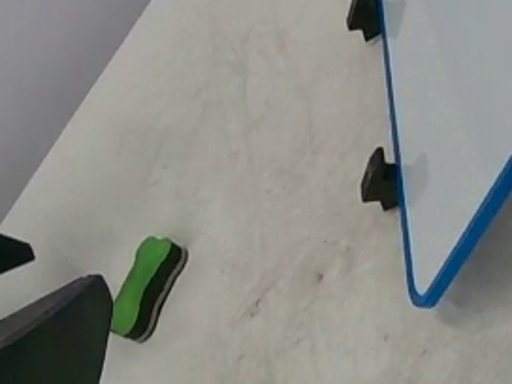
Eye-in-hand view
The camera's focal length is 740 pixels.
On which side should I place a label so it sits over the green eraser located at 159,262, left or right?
Left.
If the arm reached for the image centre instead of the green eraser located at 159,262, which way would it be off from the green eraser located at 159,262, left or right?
Right.
